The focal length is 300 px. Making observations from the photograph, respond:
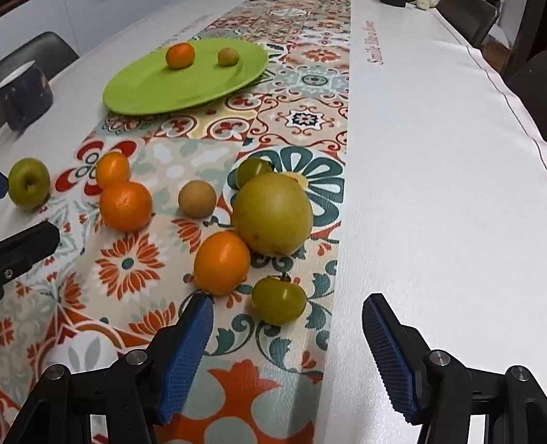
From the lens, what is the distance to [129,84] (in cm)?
34.5

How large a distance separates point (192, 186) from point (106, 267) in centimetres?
8.7

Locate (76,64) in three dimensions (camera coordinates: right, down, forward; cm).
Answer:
(-44.0, -34.3, 48.6)

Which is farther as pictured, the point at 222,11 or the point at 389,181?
the point at 222,11

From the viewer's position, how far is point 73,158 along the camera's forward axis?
0.896ft

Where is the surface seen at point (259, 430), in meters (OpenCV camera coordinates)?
(-0.009, 0.110, 0.131)

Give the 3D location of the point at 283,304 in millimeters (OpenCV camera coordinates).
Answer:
(5, 43, 151)

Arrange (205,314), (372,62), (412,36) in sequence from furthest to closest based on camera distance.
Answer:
1. (412,36)
2. (372,62)
3. (205,314)

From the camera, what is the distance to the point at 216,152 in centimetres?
25.9

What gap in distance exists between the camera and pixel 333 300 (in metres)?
0.175

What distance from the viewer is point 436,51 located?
0.436 metres

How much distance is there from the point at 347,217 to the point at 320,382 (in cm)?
11.6

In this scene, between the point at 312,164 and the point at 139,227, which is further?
the point at 312,164

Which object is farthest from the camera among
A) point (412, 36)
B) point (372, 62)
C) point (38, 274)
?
point (412, 36)

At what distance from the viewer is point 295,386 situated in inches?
5.72

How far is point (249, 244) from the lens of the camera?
173 mm

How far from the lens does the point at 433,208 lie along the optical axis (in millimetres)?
214

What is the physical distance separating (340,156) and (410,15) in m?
0.704

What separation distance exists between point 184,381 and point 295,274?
113 mm

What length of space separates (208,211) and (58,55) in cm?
66.6

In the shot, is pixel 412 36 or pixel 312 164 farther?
pixel 412 36

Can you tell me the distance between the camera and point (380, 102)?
0.308 m

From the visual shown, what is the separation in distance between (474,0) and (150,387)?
1013 mm
